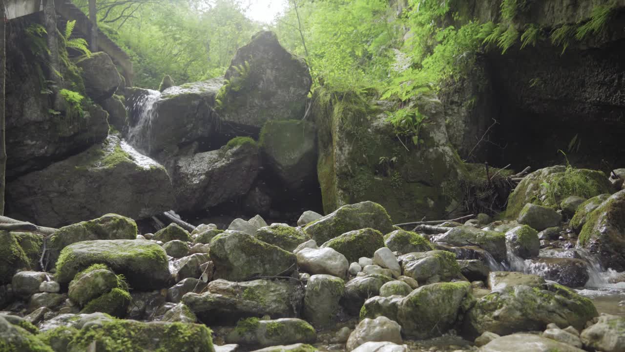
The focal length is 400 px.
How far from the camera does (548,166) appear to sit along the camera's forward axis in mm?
9867

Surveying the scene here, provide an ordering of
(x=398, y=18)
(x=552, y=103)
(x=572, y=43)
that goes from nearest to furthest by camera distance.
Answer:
(x=572, y=43), (x=552, y=103), (x=398, y=18)

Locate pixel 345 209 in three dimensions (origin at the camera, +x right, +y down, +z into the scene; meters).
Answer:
(0.44, 0.44, 5.30)

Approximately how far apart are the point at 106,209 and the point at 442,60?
8.32 metres

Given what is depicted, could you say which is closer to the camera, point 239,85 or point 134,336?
point 134,336

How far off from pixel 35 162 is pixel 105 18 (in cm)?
1339

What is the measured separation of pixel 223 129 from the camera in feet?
34.5

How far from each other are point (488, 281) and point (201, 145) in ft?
26.6

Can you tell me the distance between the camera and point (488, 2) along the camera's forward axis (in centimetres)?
941

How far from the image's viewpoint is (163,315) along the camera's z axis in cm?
323

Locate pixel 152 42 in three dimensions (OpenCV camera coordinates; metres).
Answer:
(-7.54, -6.29, 18.84)

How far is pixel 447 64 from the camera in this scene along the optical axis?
399 inches

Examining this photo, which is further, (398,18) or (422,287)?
(398,18)

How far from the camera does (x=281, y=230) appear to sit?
182 inches

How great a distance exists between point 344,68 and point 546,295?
25.3ft

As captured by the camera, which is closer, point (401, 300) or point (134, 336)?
point (134, 336)

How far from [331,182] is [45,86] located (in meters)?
6.02

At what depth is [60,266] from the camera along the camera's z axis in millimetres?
3402

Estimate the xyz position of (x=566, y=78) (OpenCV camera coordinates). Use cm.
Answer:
(539, -206, 848)

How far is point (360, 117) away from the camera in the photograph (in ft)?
29.5

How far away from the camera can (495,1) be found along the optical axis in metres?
9.16

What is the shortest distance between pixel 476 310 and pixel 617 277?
2.81 meters

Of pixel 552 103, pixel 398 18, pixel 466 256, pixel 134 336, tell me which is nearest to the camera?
pixel 134 336
